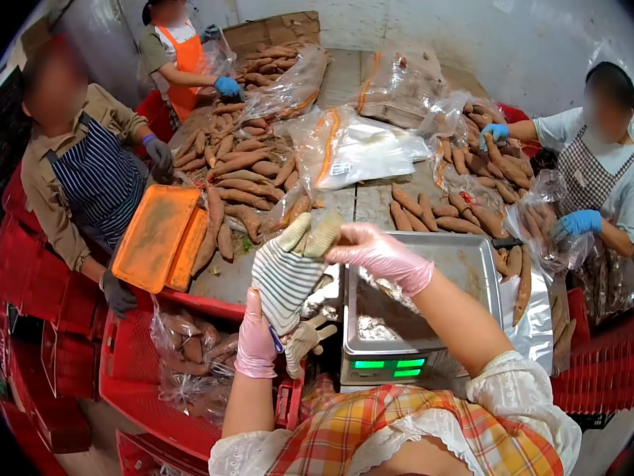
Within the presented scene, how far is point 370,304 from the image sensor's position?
433 mm

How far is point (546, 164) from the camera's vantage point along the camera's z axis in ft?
4.975

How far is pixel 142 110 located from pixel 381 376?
8.784 ft

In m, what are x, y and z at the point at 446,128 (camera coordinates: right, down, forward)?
(0.446, -0.384, 0.700)

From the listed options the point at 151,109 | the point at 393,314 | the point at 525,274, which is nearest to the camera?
the point at 393,314

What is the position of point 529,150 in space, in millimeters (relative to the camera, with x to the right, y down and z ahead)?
(1671, -696, 1269)

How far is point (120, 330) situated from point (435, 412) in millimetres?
822

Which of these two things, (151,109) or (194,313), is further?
(151,109)

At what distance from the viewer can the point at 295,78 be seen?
78.8 cm

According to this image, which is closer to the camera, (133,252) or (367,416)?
(367,416)

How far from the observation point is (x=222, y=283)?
1.872 ft

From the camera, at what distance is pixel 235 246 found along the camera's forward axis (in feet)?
2.011

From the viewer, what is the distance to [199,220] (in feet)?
1.957

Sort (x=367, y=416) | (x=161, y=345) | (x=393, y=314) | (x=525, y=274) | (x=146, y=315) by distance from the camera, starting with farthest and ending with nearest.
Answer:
(x=146, y=315) > (x=161, y=345) > (x=525, y=274) > (x=393, y=314) > (x=367, y=416)

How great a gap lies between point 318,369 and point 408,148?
97.3 cm

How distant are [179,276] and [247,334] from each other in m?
0.353

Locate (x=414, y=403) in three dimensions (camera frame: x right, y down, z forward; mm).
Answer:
(121, 212, 240)

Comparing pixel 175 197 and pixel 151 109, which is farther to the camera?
pixel 151 109

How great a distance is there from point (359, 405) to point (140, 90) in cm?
271.3

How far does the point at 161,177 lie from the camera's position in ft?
2.438

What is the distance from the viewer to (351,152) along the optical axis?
0.768 meters

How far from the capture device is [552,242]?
0.463 m

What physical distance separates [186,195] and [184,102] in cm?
71.0
